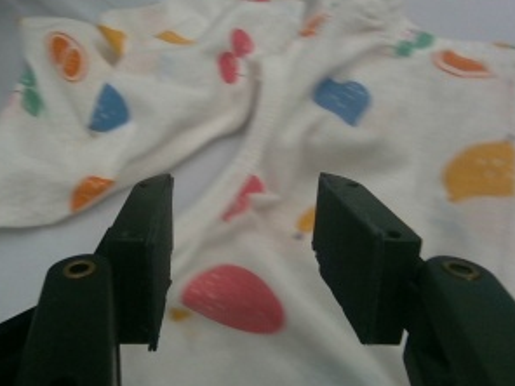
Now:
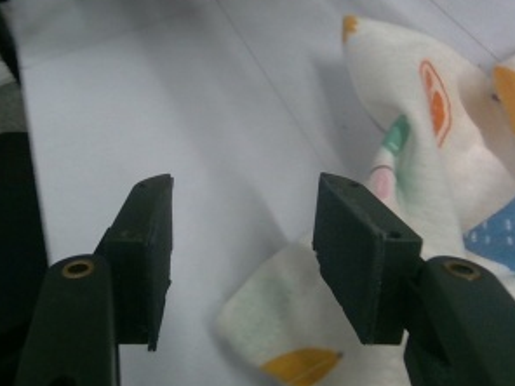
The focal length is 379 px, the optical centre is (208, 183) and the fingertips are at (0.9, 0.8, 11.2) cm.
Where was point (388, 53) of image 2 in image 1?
[29, 32]
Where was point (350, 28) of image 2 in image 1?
[19, 24]
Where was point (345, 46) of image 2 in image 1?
[18, 35]
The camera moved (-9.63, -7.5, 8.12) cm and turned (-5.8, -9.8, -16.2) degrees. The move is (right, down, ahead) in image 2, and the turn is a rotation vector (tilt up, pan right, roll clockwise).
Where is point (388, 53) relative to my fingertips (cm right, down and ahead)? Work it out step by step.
Same point in image 1: (29, 32)
Lens distortion: small
Without the rotation = (29, 32) rotated by (5.8, 9.8, 16.2) degrees = (148, -40)
Parallax in x = 148 - 388 = -240 px
Pixels from centre = 148 - 208 = -60 px
Depth = (focal length * move right - pixels from centre * move ahead) / parallax = (379 * (-9.63) - (-60) * 8.12) / (-240) = (-3649.77 - (-487.2)) / (-240) = -3162.57 / (-240) = 13.2 cm
Right of the camera = (x - centre x) * depth / focal length = (388 - 208) * 13.2 / 379 = 6.3 cm
Down from the camera = (y - centre y) * depth / focal length = (53 - 183) * 13.2 / 379 = -4.5 cm
Offset = (right, down, depth) - fingertips = (6.3, -4.5, 13.2) - (0.9, 0.8, 11.2) = (5.4, -5.3, 2.0) cm
Would the fingertips close on that exact spot? no
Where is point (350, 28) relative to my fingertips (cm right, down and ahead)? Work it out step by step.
Same point in image 1: (19, 24)
Lens distortion: small
Without the rotation = (19, 24) rotated by (5.8, 9.8, 16.2) degrees = (141, -50)
Parallax in x = 141 - 350 = -209 px
Pixels from centre = 141 - 208 = -67 px
Depth = (focal length * move right - pixels from centre * move ahead) / parallax = (379 * (-9.63) - (-67) * 8.12) / (-209) = (-3649.77 - (-544.04)) / (-209) = -3105.73 / (-209) = 14.9 cm
Right of the camera = (x - centre x) * depth / focal length = (350 - 208) * 14.9 / 379 = 5.6 cm
Down from the camera = (y - centre y) * depth / focal length = (28 - 183) * 14.9 / 379 = -6.1 cm
Offset = (right, down, depth) - fingertips = (5.6, -6.1, 14.9) - (0.9, 0.8, 11.2) = (4.7, -6.9, 3.7) cm
Would the fingertips close on that exact spot? no
